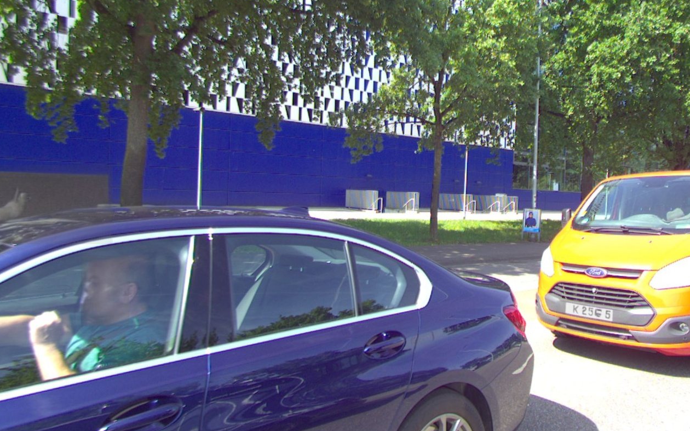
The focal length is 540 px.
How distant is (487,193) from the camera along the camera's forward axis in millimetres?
40981

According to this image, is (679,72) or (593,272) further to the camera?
(679,72)

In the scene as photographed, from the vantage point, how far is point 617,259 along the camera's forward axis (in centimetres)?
488

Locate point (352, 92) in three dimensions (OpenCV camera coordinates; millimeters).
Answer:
(500, -7275, 33416)

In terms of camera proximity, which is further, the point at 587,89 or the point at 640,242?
the point at 587,89

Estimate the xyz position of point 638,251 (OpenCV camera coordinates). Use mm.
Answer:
(2736, 321, 4833)

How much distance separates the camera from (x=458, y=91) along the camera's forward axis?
58.9 ft

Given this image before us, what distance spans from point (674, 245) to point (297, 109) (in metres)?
33.8

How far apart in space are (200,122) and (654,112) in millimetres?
21402

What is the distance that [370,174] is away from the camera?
34101mm

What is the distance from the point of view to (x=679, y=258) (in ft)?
15.1

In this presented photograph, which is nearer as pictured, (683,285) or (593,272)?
(683,285)

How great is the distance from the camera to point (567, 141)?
22.5 metres

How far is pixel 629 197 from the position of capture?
22.2 ft

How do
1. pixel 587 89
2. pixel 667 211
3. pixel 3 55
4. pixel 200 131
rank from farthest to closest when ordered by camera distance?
pixel 200 131 > pixel 587 89 > pixel 3 55 > pixel 667 211

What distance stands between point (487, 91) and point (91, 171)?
17862mm

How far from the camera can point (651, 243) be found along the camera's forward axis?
4.86m

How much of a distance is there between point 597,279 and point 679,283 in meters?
0.70

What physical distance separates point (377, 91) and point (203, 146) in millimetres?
11906

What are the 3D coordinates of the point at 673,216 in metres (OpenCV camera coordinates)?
(3.41, 0.01, 5.33)

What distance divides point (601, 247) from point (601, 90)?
723 inches

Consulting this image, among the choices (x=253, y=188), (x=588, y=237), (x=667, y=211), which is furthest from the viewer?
(x=253, y=188)

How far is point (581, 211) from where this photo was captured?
609 centimetres
